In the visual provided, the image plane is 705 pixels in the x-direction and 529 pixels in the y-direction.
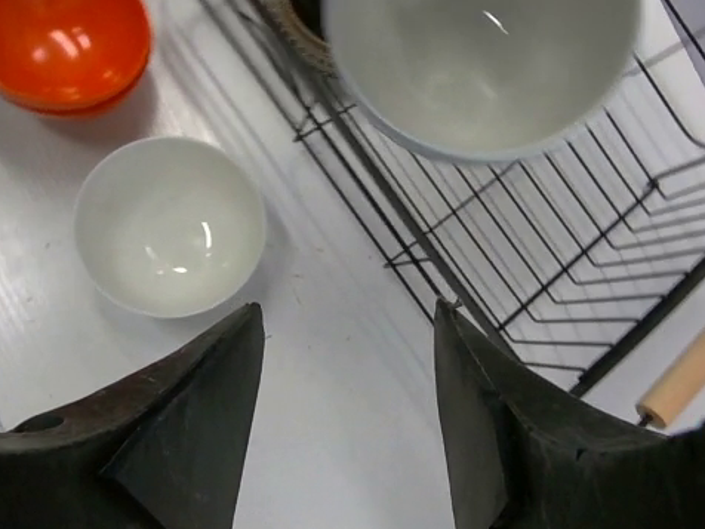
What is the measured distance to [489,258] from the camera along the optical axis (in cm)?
49.8

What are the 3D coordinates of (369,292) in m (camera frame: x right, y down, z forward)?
(0.014, 0.022, 0.468)

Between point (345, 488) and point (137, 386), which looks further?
point (345, 488)

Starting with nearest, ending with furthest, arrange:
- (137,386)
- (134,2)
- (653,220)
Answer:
(137,386) → (134,2) → (653,220)

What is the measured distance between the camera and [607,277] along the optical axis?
527mm

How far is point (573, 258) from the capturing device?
0.515 meters

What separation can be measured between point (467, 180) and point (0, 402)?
1.267ft

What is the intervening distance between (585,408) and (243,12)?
45.6 cm

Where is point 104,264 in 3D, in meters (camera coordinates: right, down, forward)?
(-0.166, 0.000, 0.394)

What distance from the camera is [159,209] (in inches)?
16.98

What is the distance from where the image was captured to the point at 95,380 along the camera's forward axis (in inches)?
16.15

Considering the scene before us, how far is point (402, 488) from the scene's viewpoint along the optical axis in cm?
45.9

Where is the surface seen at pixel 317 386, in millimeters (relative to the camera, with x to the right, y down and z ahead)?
(-26, 93, 450)

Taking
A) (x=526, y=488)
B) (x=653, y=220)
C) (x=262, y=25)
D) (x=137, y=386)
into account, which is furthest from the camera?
(x=653, y=220)

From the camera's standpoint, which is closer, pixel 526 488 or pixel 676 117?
pixel 526 488

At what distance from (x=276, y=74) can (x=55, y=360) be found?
10.53 inches

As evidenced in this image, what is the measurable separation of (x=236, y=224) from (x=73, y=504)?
15.14 inches

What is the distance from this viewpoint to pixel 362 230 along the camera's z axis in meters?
0.471

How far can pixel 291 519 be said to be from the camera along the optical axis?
17.13 inches

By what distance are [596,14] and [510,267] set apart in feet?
0.983

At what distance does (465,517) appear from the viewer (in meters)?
0.100

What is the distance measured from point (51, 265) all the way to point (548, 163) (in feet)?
1.363

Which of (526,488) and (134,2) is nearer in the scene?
(526,488)
